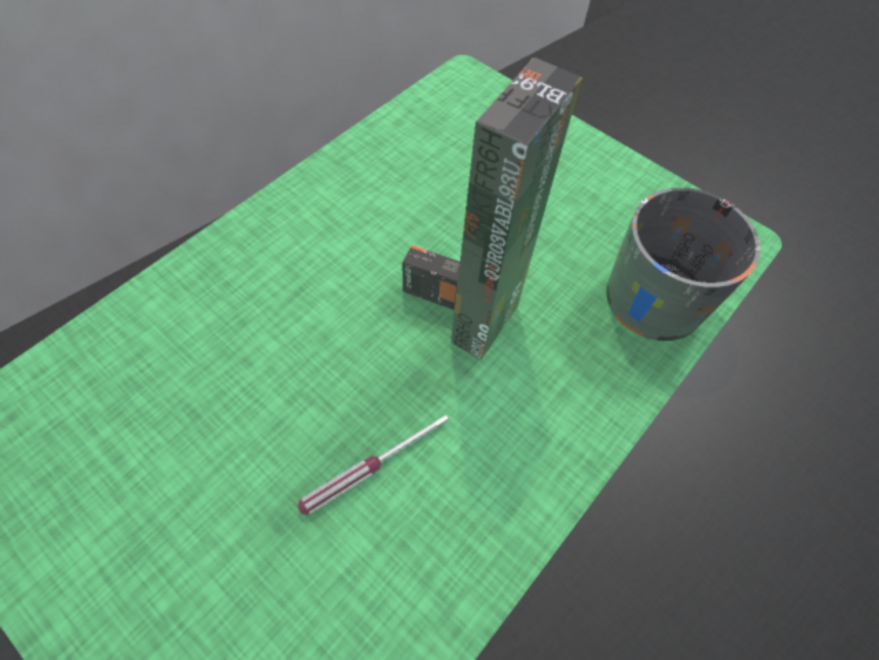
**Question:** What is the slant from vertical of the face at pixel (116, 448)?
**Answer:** 90 degrees

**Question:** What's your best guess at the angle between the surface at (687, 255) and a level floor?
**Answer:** 86 degrees

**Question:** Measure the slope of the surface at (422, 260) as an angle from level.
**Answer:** 2 degrees

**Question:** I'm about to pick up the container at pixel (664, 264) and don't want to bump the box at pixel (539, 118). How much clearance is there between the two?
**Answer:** 7.4 centimetres

